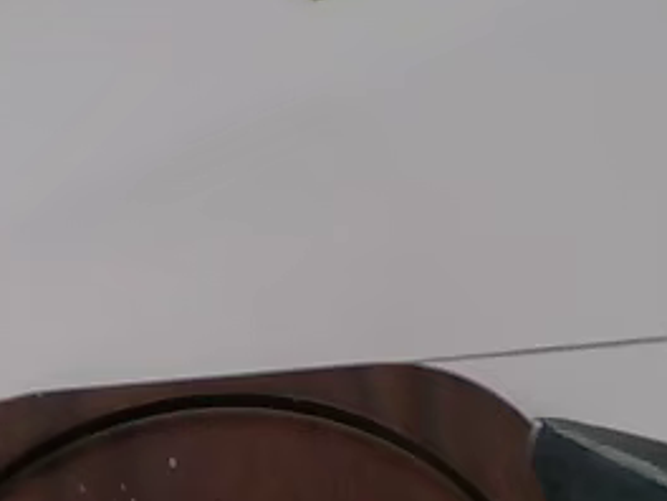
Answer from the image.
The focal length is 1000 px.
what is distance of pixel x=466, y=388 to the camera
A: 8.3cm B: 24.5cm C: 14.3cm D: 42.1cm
C
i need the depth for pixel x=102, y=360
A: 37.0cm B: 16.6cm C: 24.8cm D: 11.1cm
B
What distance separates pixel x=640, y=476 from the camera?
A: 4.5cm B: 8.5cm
B
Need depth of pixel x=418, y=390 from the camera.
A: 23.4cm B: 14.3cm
B
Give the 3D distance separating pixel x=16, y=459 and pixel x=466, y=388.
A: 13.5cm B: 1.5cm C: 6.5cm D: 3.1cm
C
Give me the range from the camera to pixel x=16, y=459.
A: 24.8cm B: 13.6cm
B
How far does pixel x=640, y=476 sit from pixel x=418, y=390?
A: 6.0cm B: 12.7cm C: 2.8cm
A
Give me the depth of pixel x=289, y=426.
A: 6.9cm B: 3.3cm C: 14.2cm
C
